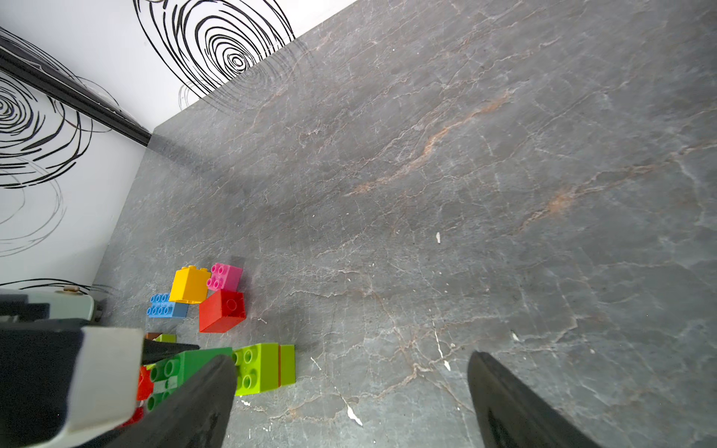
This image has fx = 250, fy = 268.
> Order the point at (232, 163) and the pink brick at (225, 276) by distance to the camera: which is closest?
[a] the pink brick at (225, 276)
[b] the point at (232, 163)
a
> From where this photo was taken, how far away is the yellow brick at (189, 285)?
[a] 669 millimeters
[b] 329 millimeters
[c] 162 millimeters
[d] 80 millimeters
b
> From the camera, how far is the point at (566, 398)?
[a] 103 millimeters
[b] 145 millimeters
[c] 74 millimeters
b
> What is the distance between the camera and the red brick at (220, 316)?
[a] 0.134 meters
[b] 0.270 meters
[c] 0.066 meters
b
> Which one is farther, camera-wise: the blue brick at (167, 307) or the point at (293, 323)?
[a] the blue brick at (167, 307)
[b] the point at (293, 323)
a
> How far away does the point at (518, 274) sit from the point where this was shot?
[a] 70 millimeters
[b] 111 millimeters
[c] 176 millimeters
c
